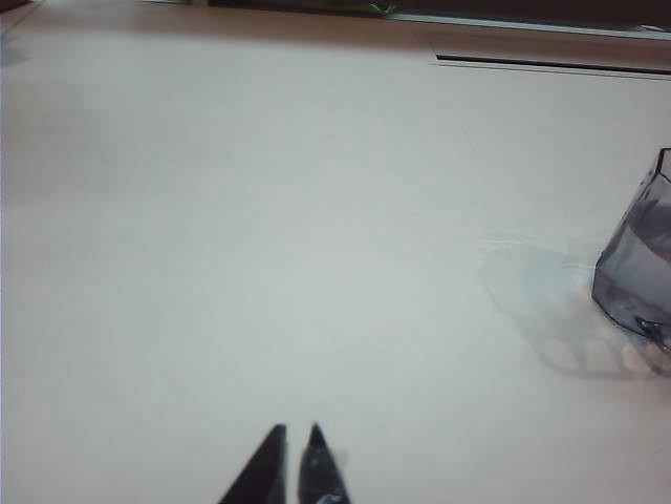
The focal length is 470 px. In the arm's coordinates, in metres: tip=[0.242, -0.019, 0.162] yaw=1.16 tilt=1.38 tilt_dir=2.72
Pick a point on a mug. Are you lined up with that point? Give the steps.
Mug: at (640, 263)
Spot straight below the gripper: below the picture
Error right in the picture ≈ 0.189 m
Error up in the picture ≈ 0.170 m
Picture right, in the arm's axes = (cos(yaw), sin(yaw)) = (cos(1.16), sin(1.16)) = (0.399, 0.917)
Picture up, in the arm's axes = (-sin(yaw), cos(yaw)) = (-0.917, 0.399)
Move = error right · picture right + error up · picture up = 0.189 · (0.399, 0.917) + 0.170 · (-0.917, 0.399) = (-0.080, 0.241) m
Target = tip + move = (0.242, -0.019) + (-0.080, 0.241) = (0.162, 0.222) m
Length of the move = √((-0.080)² + 0.241²) = 0.254 m
Lined up (within 0.02 m)? 0.254 ≥ 0.02, so no
